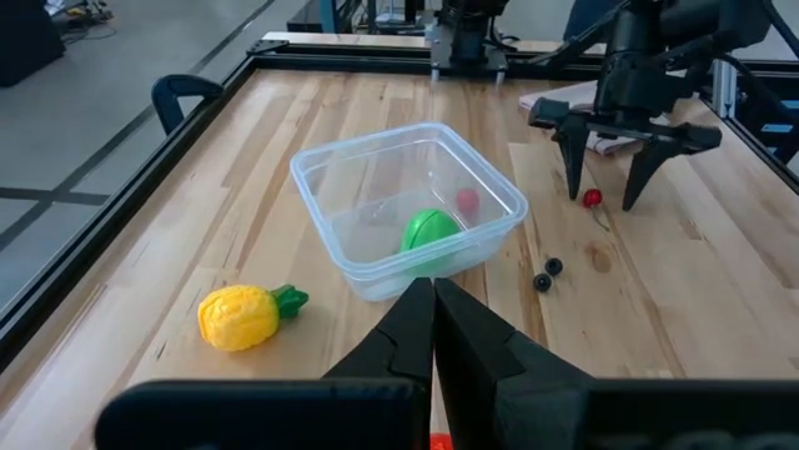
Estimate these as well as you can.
From where the fingers are now, what move reaches the yellow fruit? Give all three directions. Measure in inches.

left 5 inches / down 4 inches / forward 6 inches

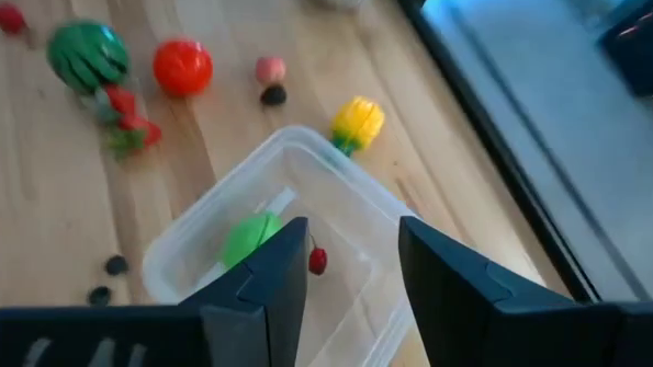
From where the fingers are now, what move reaches the small red berry located at (7, 14)? Give all three directions. Measure in inches.

left 12 inches / up 3 inches / forward 10 inches

